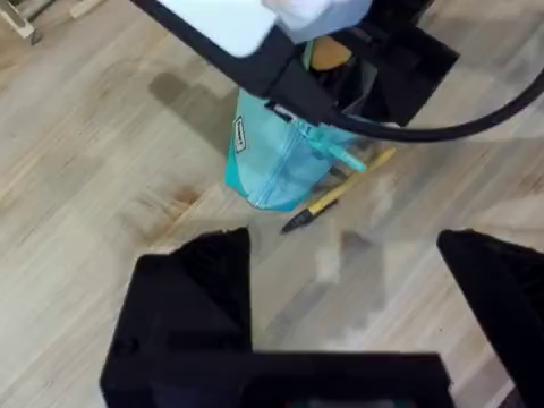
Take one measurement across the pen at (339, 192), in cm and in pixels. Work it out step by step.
True size: about 14.7 cm
Edge pixels: (283, 233), (395, 152)
Size in the image = sqrt((395 - 283)^2 + (233 - 152)^2) = 138 px
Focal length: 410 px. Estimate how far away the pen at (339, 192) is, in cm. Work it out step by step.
Distance = focal length * true size / size in the image = 410 * 14.7 / 138 = 43.7 cm
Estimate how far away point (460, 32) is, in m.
0.456
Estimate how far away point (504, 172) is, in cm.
44.0
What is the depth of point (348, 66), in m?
0.407
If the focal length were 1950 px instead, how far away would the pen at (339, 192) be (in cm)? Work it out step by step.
Distance = focal length * true size / size in the image = 1950 * 14.7 / 138 = 207.7 cm
